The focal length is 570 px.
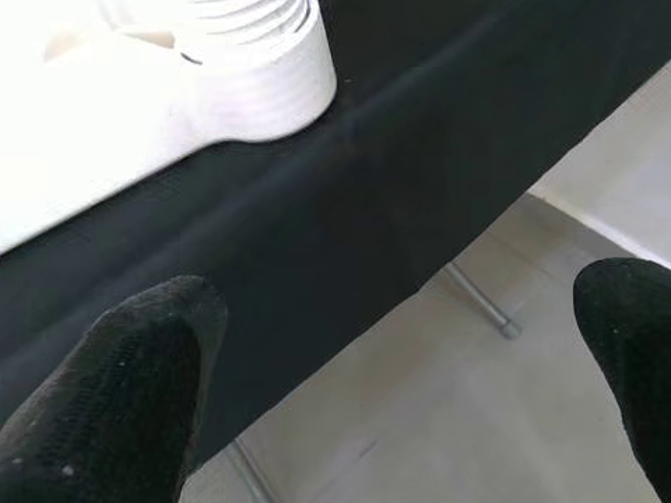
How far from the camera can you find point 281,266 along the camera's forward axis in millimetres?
269

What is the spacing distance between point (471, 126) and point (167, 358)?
0.819ft

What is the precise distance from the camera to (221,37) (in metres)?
0.203

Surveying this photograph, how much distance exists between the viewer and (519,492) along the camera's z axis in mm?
794

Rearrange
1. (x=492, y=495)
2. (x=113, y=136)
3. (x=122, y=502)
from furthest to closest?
(x=492, y=495), (x=113, y=136), (x=122, y=502)

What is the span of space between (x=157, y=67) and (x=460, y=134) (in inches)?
5.98

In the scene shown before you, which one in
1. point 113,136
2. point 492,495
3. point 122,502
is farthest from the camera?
point 492,495

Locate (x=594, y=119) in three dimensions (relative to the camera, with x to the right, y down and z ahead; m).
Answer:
(0.176, -0.090, 0.374)

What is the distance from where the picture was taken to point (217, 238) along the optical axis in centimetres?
24.5

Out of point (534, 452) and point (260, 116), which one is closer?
point (260, 116)

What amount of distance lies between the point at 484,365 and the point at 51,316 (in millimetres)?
747

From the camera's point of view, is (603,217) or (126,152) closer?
(126,152)

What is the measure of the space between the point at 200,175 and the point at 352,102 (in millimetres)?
74

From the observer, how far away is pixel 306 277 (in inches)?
11.17

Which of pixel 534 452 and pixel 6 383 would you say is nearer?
pixel 6 383

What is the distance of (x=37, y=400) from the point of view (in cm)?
6.6

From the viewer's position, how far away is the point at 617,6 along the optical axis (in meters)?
0.316

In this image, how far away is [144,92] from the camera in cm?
22.3

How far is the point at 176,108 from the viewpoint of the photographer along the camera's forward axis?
0.226m

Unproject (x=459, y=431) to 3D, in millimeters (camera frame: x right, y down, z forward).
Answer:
(183, 265, 844)

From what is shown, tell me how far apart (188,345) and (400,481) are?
82.4 centimetres

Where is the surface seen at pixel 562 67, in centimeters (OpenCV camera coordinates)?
(13.1, -10.6, 31.7)

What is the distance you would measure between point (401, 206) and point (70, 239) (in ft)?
0.509
